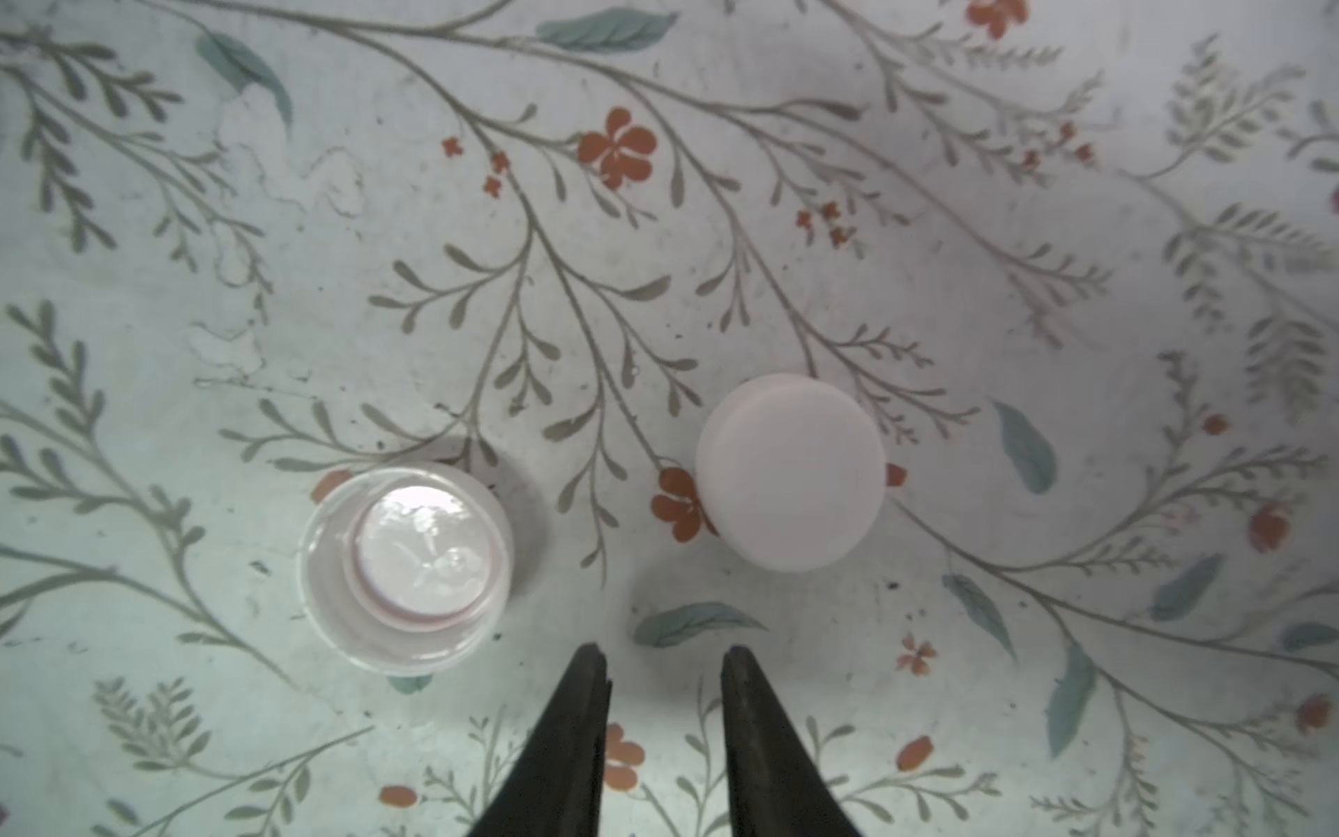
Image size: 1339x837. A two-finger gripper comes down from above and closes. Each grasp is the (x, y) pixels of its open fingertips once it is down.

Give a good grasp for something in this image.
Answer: [[706, 584], [863, 349]]

